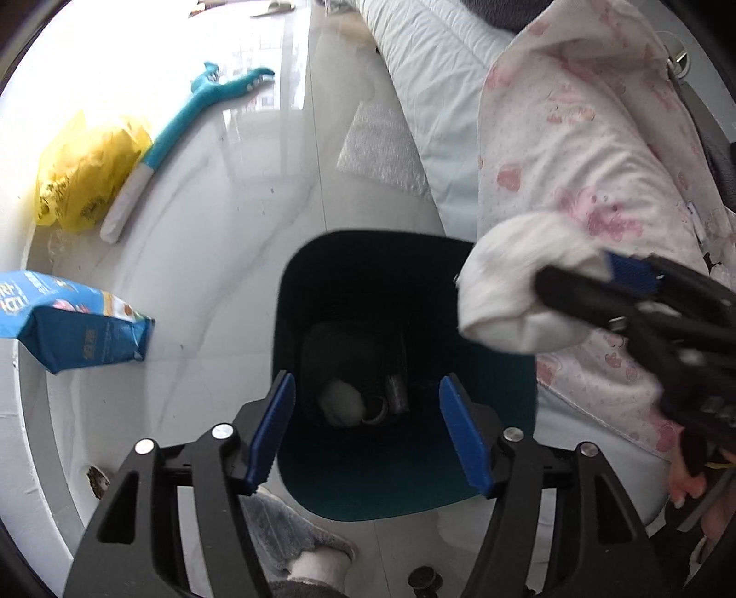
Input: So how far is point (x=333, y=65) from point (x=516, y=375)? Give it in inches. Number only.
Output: 39
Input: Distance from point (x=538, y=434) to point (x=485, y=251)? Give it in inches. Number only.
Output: 8
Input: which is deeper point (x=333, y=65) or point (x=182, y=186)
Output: point (x=333, y=65)
